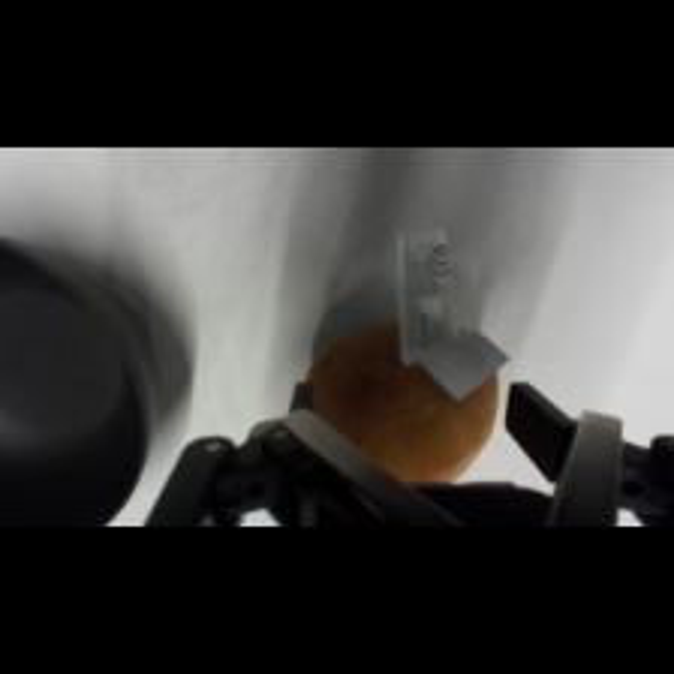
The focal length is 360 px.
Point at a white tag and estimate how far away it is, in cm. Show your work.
Location: (458, 362)
Opposite edges: (397, 244), (471, 392)
Size in pixels = sqrt((471 - 397)**2 + (392 - 244)**2) = 165 px
Physical size ~ 6.7 cm
Depth = focal length * physical size / size in pixels = 360 * 6.7 / 165 = 14.6 cm
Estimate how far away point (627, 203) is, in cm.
20.6
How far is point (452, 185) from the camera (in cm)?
20.1
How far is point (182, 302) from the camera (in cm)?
21.4
